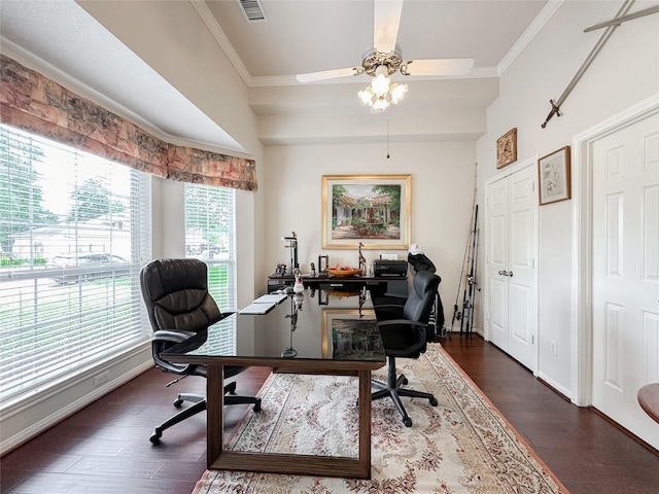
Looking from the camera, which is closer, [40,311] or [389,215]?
[40,311]

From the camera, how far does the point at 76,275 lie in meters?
2.05

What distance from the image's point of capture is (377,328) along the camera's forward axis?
5.48 feet

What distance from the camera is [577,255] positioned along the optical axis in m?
2.00

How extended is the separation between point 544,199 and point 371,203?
195 cm

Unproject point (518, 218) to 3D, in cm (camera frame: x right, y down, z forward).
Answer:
(192, -29, 279)

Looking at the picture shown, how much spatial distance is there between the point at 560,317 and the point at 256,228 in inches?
128

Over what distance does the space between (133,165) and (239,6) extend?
1591 mm

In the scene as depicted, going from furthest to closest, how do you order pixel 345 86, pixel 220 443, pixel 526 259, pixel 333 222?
pixel 333 222
pixel 345 86
pixel 526 259
pixel 220 443

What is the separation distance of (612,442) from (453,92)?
3.33 m

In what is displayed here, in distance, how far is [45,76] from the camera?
5.58 ft

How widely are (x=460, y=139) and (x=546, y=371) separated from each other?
9.28ft

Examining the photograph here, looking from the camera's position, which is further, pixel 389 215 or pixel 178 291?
pixel 389 215

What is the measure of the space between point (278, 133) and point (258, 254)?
163 centimetres

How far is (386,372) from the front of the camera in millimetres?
2428

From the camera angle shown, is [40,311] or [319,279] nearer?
[40,311]

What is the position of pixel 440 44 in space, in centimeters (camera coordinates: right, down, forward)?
(109, -198, 269)

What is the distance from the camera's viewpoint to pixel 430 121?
347 centimetres

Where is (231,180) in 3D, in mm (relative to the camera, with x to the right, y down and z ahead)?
(-1166, -787, 3246)

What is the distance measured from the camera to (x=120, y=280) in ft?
8.09

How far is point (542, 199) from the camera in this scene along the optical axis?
2.39m

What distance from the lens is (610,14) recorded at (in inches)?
68.9

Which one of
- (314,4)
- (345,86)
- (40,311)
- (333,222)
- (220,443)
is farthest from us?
(333,222)
